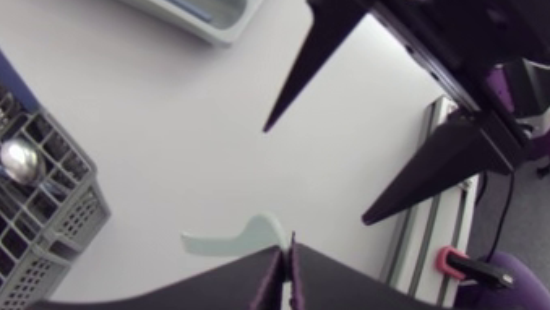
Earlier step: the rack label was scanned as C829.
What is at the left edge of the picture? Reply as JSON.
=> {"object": "grey lattice basket"}
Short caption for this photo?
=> Robot gripper over a white table
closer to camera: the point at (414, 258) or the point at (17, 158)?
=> The point at (17, 158).
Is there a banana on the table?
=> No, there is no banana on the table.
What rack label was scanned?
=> C829
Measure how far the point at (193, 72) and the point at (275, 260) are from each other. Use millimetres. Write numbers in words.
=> Three hundred twenty-nine millimetres.
